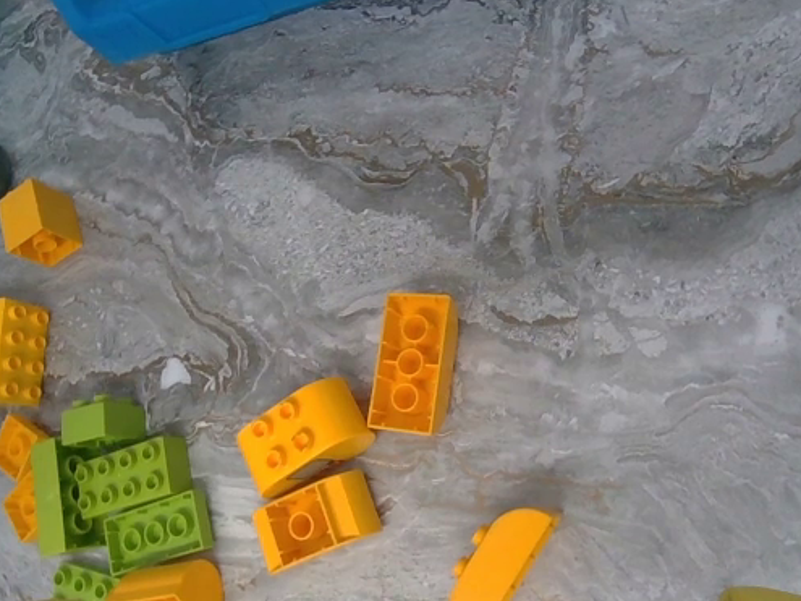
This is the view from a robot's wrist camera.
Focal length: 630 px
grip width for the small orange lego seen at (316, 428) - 3.7 cm
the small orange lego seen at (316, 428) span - 5.8 cm
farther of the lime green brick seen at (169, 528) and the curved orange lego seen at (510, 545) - the lime green brick
